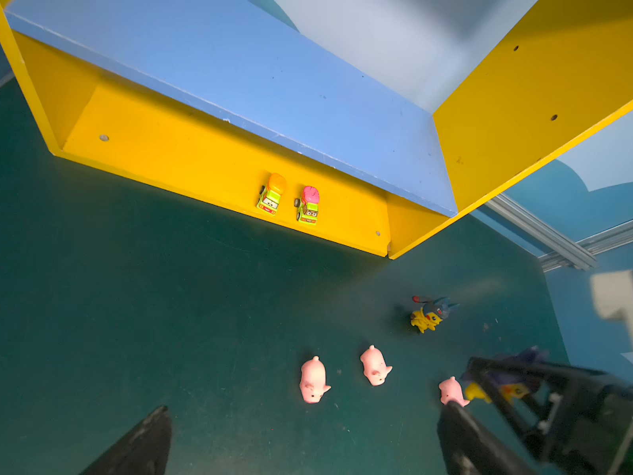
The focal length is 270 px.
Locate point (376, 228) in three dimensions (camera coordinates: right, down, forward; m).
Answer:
(0.108, -0.012, 0.487)

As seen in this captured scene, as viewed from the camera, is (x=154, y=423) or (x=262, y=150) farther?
(x=262, y=150)

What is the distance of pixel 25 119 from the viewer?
0.300m

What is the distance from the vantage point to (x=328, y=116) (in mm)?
334

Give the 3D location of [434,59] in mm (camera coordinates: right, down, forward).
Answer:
(199, -280, 485)

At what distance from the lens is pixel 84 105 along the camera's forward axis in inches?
12.80

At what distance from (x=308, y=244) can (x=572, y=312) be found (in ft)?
2.517

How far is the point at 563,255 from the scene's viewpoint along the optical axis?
2.388ft

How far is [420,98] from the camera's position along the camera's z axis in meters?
0.536

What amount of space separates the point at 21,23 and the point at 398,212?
0.479m

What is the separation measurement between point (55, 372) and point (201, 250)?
0.170 meters

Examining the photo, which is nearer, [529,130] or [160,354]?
[160,354]

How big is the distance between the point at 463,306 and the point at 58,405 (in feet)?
1.968

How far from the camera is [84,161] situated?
30.6 cm

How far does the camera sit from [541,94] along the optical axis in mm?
323

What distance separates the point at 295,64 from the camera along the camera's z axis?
1.141 feet

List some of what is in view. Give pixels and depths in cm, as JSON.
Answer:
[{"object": "pig", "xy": [312, 381], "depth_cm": 30.3}]

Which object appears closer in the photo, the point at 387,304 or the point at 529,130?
the point at 529,130
